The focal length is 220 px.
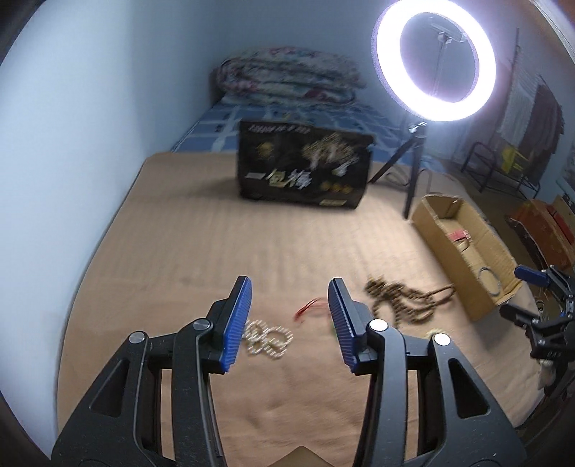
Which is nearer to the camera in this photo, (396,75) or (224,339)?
(224,339)

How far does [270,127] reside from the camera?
0.334 m

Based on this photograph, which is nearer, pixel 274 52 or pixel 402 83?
pixel 402 83

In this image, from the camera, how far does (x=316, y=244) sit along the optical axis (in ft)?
1.131

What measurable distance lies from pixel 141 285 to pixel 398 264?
39.2 cm

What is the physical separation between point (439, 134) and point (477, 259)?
1.847 m

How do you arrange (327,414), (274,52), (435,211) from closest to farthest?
(327,414) → (435,211) → (274,52)

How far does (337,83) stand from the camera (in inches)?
36.11

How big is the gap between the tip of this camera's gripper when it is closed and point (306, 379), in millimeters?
150

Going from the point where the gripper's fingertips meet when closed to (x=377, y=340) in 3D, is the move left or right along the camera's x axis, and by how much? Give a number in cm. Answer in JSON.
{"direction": "right", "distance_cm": 3.3}

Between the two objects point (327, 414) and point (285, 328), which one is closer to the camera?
point (327, 414)

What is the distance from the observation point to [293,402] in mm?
180

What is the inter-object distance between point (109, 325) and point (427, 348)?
1.071ft

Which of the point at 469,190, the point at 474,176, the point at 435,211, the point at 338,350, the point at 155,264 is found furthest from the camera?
the point at 474,176

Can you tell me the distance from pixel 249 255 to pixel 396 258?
23.8cm

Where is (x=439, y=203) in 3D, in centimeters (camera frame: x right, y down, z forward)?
(32.7, -5.2, 39.9)

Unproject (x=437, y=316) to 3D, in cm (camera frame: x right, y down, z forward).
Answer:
(22.4, 13.4, 25.9)

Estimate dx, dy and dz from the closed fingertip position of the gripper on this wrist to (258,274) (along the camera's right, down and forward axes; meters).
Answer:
(-0.040, 0.029, 0.163)

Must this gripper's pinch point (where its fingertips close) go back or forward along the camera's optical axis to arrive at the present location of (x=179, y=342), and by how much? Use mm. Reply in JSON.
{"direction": "back", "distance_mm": 66}

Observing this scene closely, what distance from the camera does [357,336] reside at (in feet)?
0.237

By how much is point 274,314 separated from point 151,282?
17.5 centimetres

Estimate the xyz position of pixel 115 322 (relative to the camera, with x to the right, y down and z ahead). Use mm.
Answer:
(-225, 124, 203)

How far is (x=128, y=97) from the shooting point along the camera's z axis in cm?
31.6

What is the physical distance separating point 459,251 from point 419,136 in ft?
0.779

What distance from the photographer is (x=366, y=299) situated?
281mm

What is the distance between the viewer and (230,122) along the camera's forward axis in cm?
76.9

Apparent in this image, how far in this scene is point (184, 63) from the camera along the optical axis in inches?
20.97
